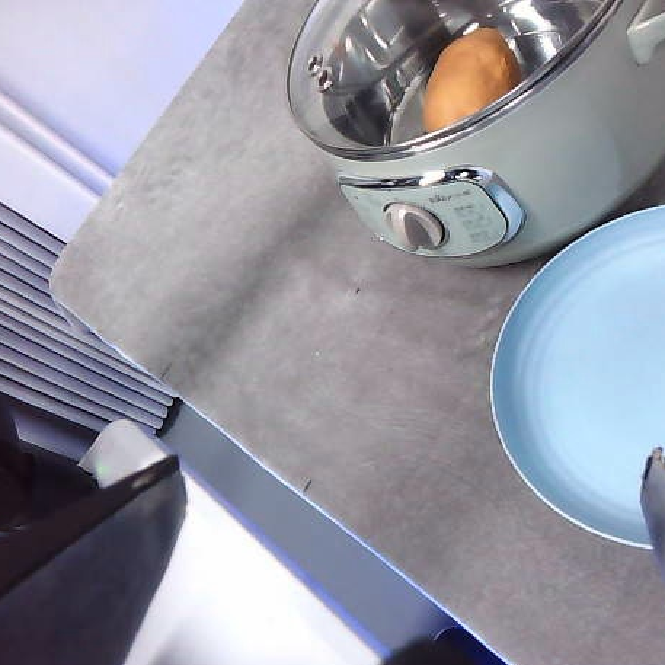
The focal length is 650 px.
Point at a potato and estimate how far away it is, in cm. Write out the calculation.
Pixel: (478, 69)
Edges: (426, 95), (512, 52)
Apparent span = √((512 - 426)² + (95 - 52)²) = 96 px
Real span ≈ 5.9 cm
Distance = focal length · real span / apparent span = 650 · 5.9 / 96 = 39.9 cm
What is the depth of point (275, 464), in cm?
48.9
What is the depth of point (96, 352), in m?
1.555
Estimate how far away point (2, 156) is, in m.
1.297
